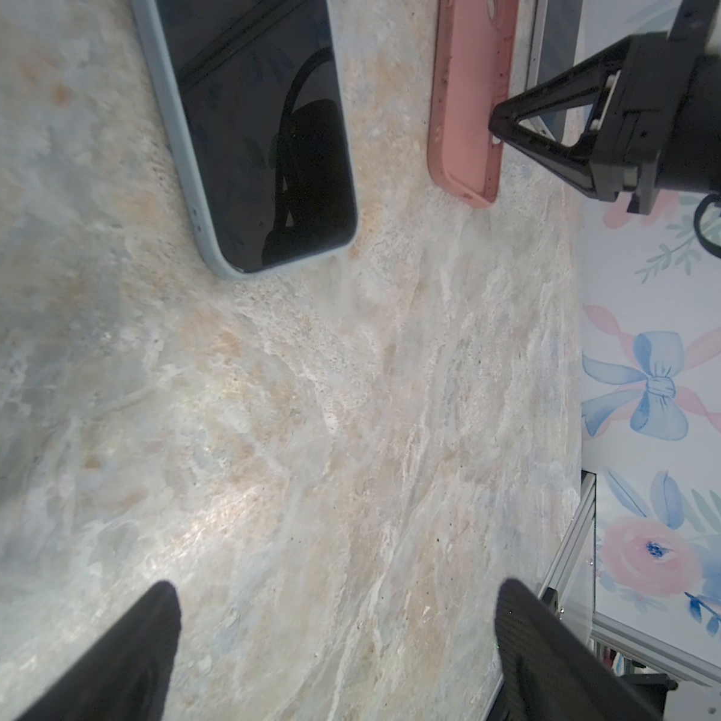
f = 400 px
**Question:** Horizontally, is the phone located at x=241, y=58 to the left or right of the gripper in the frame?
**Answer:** Left.

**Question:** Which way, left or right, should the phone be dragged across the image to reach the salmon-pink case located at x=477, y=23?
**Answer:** Right.

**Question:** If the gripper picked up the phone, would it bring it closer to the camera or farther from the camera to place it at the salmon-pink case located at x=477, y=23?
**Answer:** Farther.

